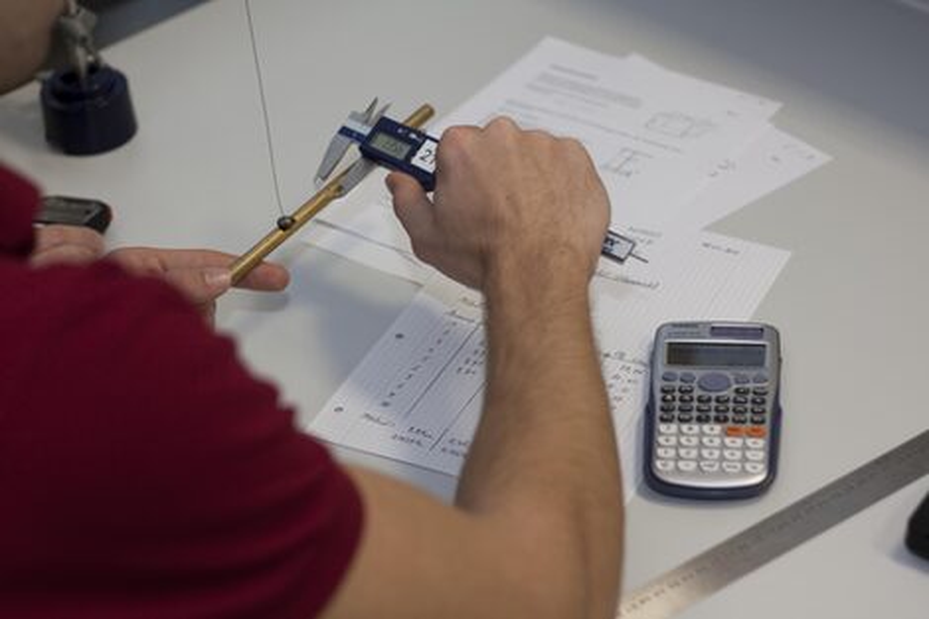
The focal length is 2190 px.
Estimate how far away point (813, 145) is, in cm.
175.4
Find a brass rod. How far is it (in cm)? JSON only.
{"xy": [307, 210], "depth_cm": 158.2}
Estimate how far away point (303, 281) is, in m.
1.640
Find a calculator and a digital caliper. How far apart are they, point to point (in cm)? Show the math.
Calculator: at (714, 410), depth ≈ 146.7 cm
Digital caliper: at (412, 159), depth ≈ 155.6 cm
Difference across the image ≈ 26.9 cm
Depth difference = 155.6 - 146.7 = 8.9 cm
Distance = √(difference across the image² + depth difference²) = √(26.9² + 8.9²) = 28.3 cm
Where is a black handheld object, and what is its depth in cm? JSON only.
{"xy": [74, 212], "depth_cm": 167.6}
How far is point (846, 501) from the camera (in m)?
1.445
